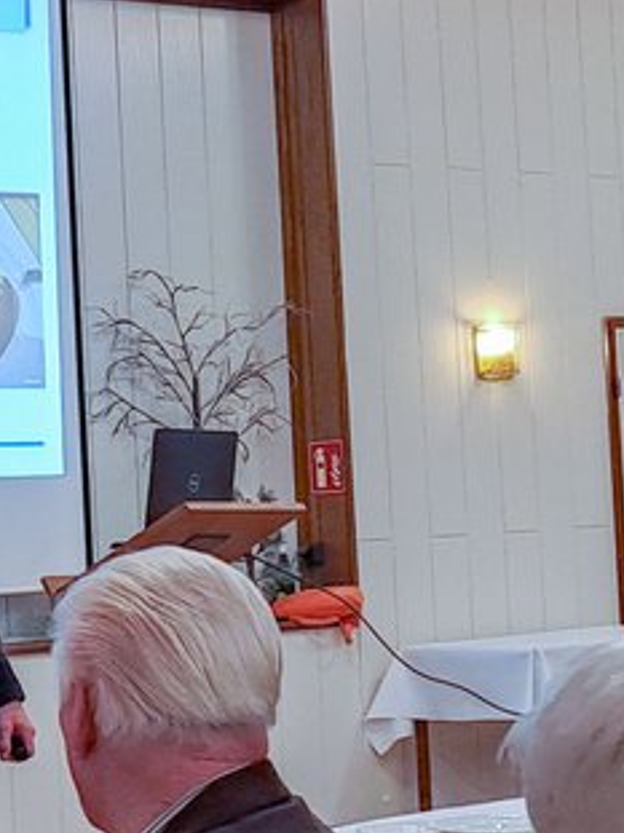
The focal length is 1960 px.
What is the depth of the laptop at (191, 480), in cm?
572.3
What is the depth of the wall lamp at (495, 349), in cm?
730.9
